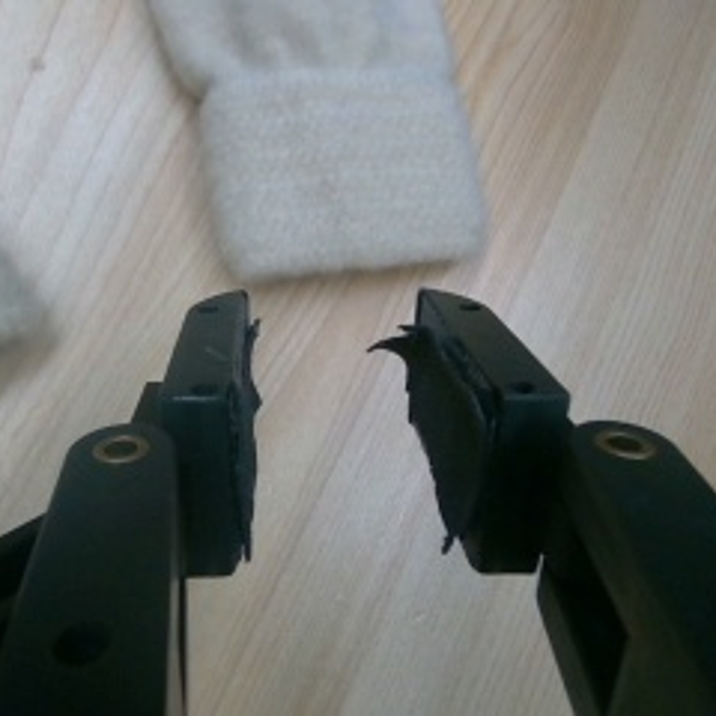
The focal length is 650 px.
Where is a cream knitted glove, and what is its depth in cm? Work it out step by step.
Position in the image: (335, 129)
Opposite edges: (204, 141), (459, 112)
Size in the image = √((459 − 204)² + (141 − 112)²) = 257 px
Real size ≈ 7.3 cm
Depth = focal length × real size ÷ size in the image = 650 × 7.3 ÷ 257 = 18.5 cm
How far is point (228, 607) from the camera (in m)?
0.16
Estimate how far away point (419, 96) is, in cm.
18.3
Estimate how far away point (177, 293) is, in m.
0.17
